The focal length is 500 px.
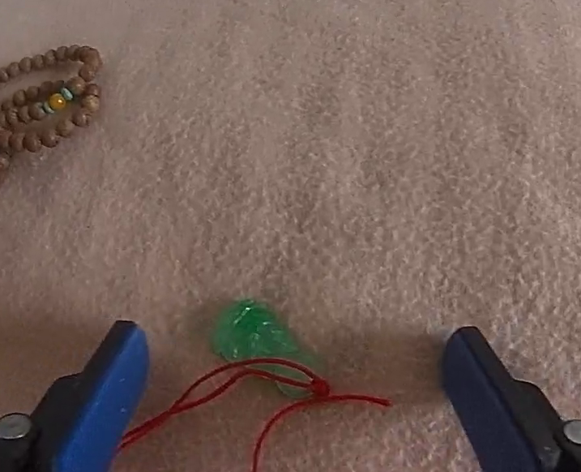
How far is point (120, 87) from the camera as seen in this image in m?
0.17

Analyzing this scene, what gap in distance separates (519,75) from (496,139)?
0.03 meters

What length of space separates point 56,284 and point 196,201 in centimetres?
5.0

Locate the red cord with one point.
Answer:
(256, 452)

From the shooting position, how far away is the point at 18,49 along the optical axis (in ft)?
0.64

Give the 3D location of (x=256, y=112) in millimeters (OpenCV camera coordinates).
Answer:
(-11, -40, 159)

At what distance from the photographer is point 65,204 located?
0.15 m

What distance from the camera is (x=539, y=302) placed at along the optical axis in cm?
12.1

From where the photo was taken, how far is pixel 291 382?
0.11 meters

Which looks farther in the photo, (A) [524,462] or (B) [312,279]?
(B) [312,279]

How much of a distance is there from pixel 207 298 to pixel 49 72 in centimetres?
12.5

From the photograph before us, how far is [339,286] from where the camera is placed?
129 mm

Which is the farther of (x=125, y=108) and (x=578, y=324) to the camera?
(x=125, y=108)

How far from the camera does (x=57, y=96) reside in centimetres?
16.3

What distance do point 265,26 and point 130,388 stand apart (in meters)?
0.14

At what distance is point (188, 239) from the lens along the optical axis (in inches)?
5.51

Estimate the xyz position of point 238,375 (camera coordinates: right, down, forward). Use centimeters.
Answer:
(-1.3, 3.5, 12.0)

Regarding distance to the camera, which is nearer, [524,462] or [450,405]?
[524,462]
